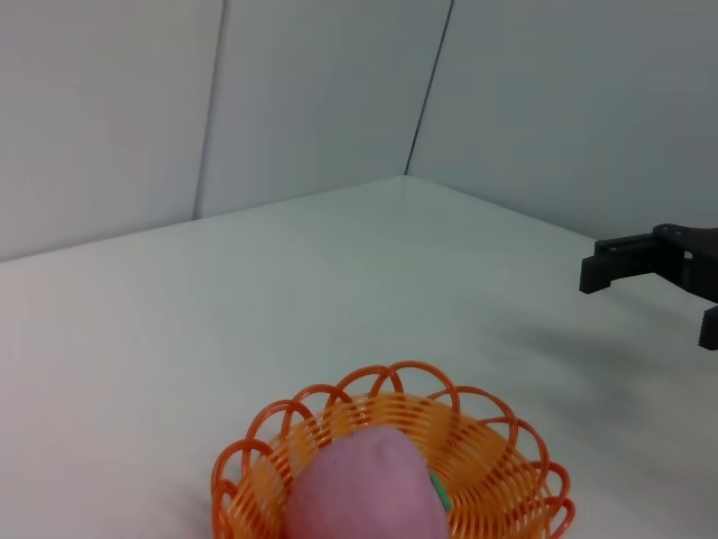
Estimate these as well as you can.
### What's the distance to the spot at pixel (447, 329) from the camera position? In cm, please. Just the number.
47.9

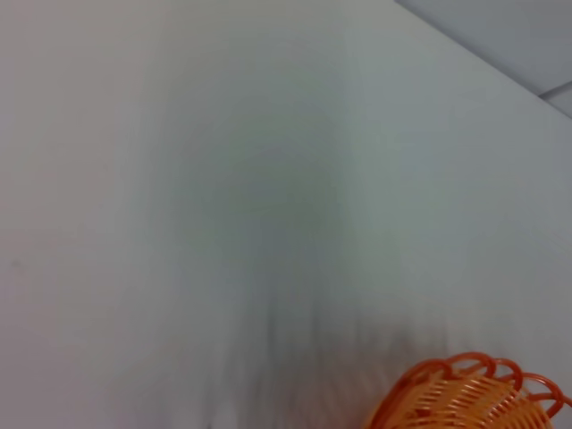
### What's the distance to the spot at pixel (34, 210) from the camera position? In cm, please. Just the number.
18.3

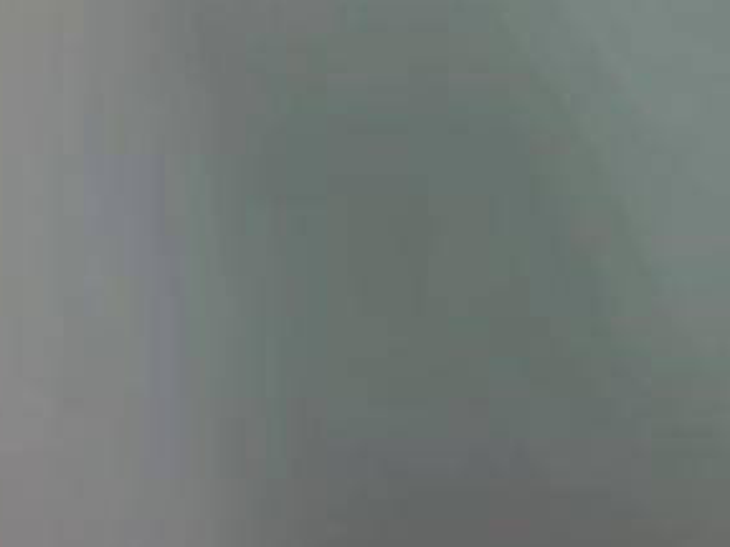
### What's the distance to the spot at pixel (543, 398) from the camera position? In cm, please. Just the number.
30.4

